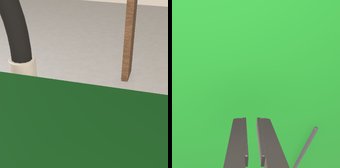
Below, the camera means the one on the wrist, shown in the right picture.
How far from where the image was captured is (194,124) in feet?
0.53

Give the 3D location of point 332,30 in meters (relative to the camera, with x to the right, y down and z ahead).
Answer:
(0.043, -0.030, 0.130)

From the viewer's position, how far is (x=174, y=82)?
0.13m

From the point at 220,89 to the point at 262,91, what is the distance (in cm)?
2.8

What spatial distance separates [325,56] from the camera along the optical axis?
0.14 m

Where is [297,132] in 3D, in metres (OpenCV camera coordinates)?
(0.033, 0.040, 0.193)

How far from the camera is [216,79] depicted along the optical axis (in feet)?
0.45

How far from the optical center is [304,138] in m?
0.20

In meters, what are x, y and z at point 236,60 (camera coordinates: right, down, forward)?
(-0.011, -0.014, 0.130)

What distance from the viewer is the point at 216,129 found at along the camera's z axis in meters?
0.17

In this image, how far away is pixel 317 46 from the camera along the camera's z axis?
5.34 inches

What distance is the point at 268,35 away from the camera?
123 millimetres

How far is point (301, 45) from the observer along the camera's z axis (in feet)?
0.44
